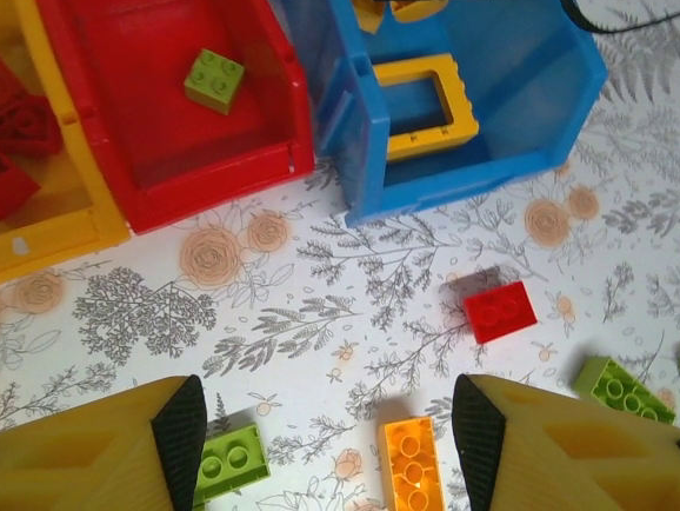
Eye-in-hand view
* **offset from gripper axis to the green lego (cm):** left 5.7, down 16.9
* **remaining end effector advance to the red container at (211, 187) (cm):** 19.2
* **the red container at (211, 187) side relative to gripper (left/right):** left
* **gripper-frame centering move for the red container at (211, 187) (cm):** left 6.9, down 2.7
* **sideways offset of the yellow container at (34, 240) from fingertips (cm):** left 16.0
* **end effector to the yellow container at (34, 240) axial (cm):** 15.2
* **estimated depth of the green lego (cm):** 27.0
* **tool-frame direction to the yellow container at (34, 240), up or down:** down
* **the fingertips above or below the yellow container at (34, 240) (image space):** below
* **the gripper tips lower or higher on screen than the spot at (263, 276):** lower
